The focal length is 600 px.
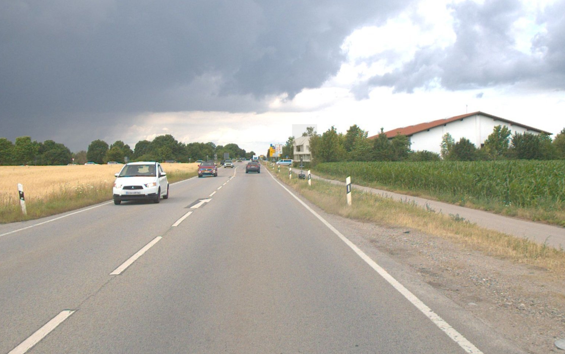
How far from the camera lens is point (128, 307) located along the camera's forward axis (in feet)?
20.4

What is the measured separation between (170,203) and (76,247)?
11.2m

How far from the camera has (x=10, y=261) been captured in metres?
9.24

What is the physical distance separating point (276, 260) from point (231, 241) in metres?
2.19

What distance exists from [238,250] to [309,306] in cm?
387

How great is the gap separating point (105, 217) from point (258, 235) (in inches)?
245

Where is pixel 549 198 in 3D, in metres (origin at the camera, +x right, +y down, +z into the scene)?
(9.19, 0.72, 20.78)

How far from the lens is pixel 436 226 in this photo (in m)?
12.7

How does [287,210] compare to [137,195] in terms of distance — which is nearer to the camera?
[287,210]

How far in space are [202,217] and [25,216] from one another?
542 cm

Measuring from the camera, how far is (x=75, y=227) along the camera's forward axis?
14.5 metres

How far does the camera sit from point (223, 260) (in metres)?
9.13

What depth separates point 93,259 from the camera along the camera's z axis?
9382mm

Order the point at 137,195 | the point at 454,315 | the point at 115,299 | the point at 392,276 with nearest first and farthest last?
the point at 454,315, the point at 115,299, the point at 392,276, the point at 137,195

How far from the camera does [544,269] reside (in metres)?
8.36

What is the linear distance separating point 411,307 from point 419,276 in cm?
190

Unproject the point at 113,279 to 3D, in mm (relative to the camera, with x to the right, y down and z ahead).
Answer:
(-2155, 1247, 7567)

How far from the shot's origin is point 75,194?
2466 cm

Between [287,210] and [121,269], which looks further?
[287,210]

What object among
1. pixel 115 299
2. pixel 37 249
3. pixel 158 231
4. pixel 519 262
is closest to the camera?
pixel 115 299

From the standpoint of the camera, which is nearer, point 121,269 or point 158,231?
point 121,269

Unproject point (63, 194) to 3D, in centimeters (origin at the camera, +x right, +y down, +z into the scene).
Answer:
(-912, 68, 2466)

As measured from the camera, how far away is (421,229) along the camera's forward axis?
12.5 metres
